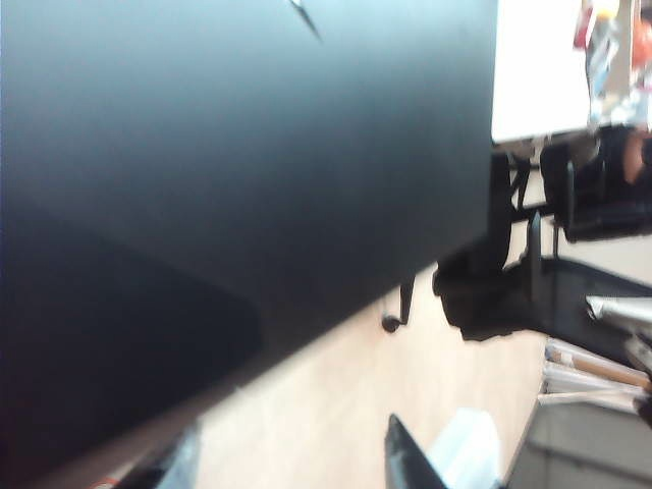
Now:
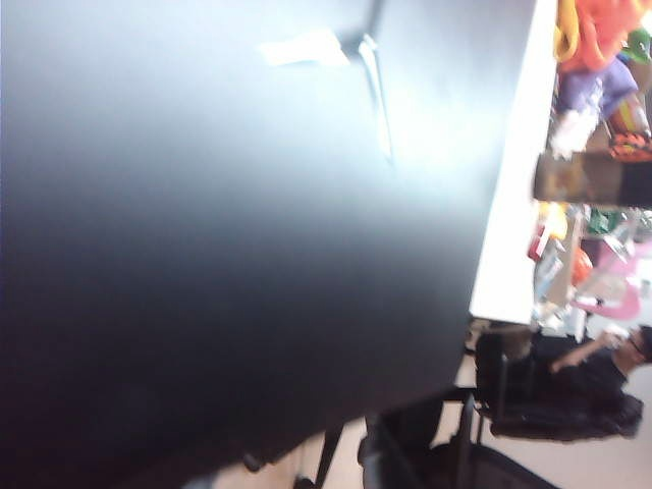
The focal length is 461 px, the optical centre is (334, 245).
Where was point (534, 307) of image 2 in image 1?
[591, 106]
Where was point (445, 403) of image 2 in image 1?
[513, 225]
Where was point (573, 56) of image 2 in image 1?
out of view
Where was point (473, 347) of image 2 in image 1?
[537, 163]
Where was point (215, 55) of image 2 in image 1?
out of view
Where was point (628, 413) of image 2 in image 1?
out of view
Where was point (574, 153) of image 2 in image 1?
out of view
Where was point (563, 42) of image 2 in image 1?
out of view
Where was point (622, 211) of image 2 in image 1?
out of view
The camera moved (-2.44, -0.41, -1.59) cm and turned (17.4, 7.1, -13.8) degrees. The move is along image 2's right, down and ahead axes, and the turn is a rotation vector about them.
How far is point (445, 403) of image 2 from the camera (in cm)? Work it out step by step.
Same point in image 1: (513, 225)
Lens distortion: small
Without the rotation = (513, 225) rotated by (-17.4, -7.1, 13.8) degrees = (439, 402)
Shift in x = 439 - 445 = -6 px, too small to triangulate
Depth ≈ 151.8 cm
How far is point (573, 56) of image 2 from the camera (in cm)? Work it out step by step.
Same point in image 1: out of view, so can't triangulate
Depth ≈ 68.0 cm
